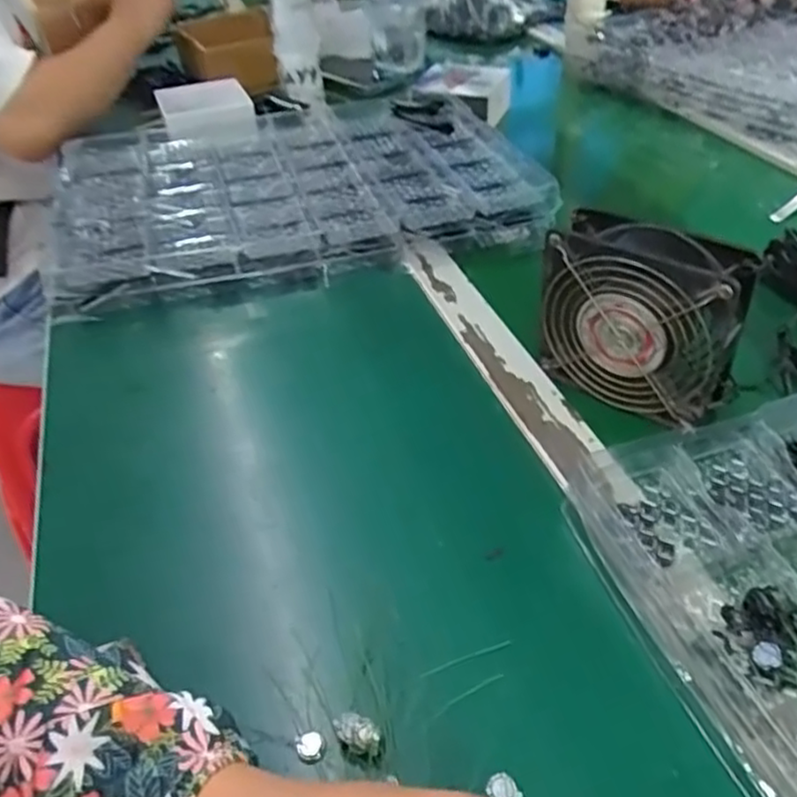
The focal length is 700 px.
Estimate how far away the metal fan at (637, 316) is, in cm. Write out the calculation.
Edges: (542, 280), (740, 333)
Real size ≈ 13.1 cm
Apparent size = sqrt((740 - 542)^2 + (333 - 280)^2) = 205 px
Depth = focal length * real size / apparent size = 700 * 13.1 / 205 = 44.7 cm
